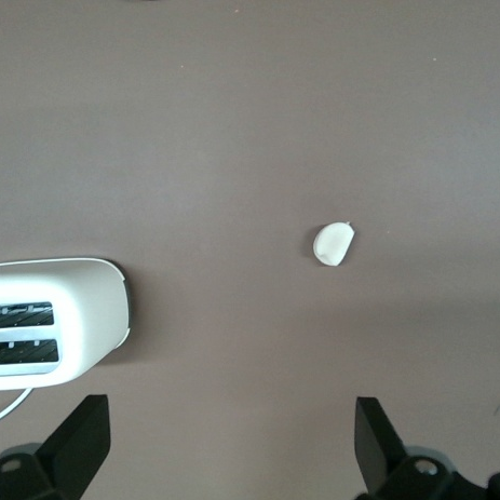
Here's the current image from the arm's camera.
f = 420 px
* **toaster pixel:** (11, 337)
